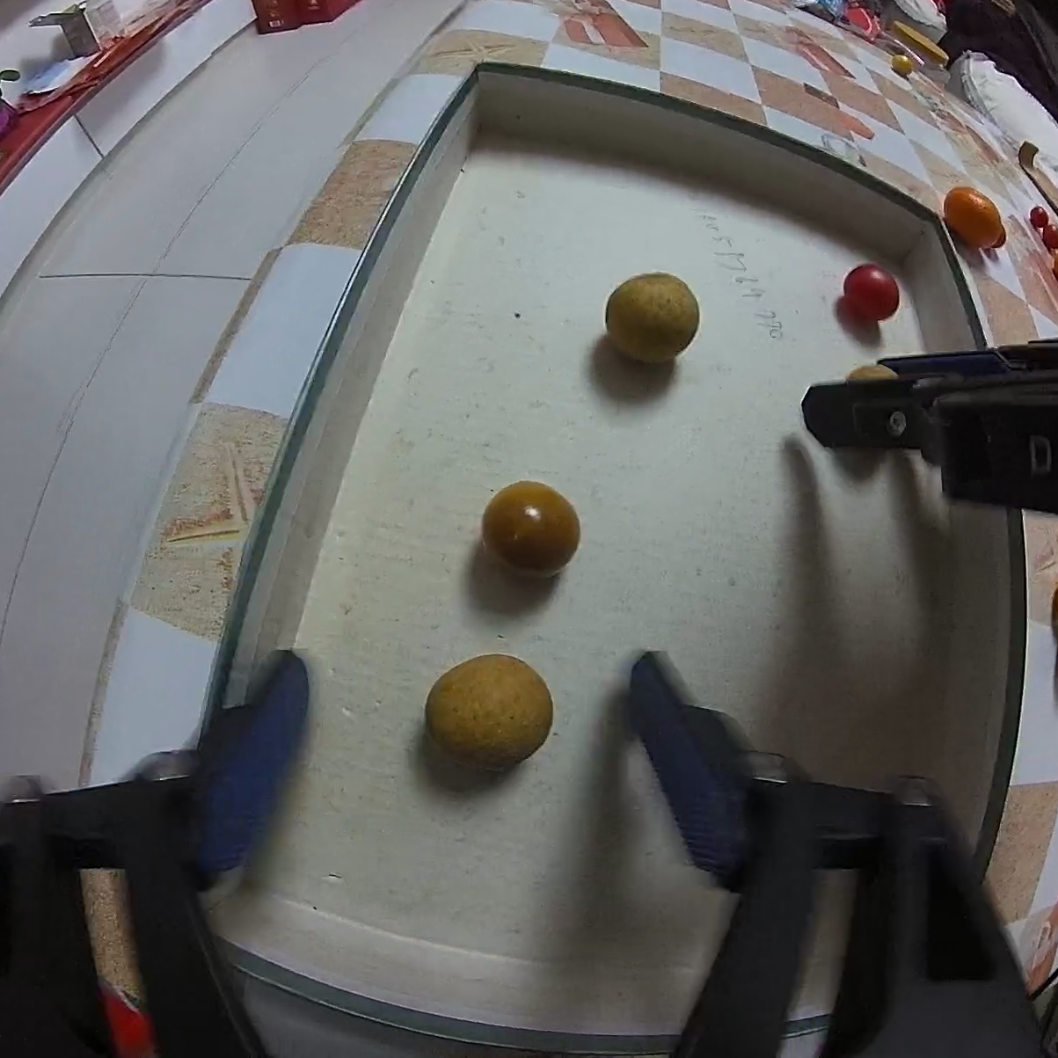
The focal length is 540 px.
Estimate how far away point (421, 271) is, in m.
0.16
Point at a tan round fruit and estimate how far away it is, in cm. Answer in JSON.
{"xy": [653, 317], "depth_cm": 12.8}
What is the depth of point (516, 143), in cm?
18.1
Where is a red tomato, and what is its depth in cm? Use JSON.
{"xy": [870, 294], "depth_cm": 14.3}
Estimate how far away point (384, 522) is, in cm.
13.8
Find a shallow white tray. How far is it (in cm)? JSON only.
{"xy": [446, 179], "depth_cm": 16.4}
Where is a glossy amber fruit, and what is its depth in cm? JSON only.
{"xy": [531, 529], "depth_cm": 11.7}
